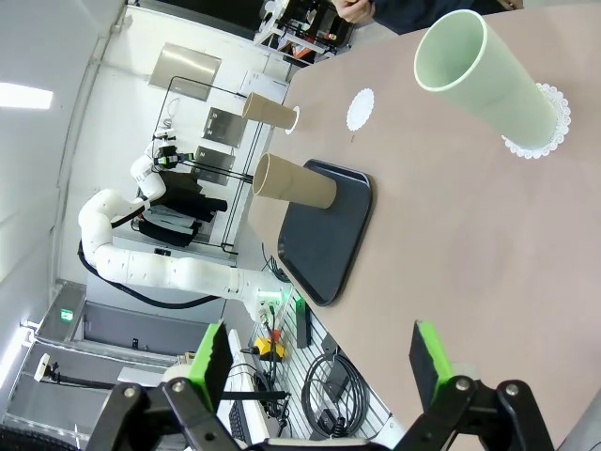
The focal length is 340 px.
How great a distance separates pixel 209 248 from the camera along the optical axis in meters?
4.555

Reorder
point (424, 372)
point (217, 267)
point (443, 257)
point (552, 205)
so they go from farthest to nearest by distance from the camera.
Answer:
point (217, 267) → point (443, 257) → point (552, 205) → point (424, 372)

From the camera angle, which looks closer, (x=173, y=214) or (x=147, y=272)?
(x=147, y=272)

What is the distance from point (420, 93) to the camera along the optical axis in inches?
19.94

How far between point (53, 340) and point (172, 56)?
12.629ft

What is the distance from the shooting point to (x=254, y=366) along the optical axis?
123.9 cm

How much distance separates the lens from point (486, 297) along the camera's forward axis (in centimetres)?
33.5

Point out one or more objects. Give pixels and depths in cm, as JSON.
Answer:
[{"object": "mint cup", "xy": [488, 79], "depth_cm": 22.0}]

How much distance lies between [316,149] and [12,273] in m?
3.670

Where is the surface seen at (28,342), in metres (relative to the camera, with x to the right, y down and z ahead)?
(-3.175, 1.226, 2.843)

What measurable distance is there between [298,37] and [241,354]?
2.879 meters

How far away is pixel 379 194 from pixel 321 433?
60.3 centimetres

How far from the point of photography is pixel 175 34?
11.969ft

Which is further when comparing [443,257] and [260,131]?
[260,131]

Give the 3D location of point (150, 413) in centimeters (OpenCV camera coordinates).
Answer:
(-4.6, 5.4, 8.5)

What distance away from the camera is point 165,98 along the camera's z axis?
3.868 meters

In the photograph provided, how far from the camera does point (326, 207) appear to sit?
2.307ft

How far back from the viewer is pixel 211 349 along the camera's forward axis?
0.115m
